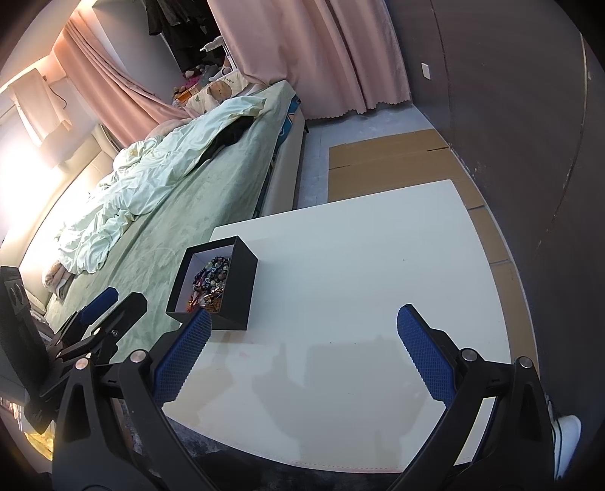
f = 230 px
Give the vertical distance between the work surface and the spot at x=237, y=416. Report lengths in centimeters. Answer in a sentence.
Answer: Its height is 0.0 cm.
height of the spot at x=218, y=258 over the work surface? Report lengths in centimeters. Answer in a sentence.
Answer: It's 3.7 cm up.
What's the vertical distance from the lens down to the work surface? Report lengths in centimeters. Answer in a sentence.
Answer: It's 24.7 cm up.
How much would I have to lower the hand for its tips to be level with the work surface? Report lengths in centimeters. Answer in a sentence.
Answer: I'd estimate 13.3 cm.
